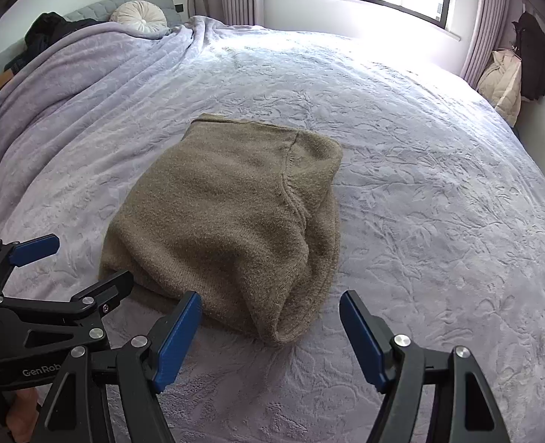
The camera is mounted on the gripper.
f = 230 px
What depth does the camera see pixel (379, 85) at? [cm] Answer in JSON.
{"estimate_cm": 49.8}
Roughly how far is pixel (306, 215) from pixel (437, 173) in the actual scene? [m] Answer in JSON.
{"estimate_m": 0.270}
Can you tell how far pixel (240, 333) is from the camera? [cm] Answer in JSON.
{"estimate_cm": 17.1}
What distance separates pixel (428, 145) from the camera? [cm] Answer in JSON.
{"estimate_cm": 33.9}
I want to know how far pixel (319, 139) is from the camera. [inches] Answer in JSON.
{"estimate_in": 11.0}
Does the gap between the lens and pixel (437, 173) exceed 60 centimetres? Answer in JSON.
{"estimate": false}
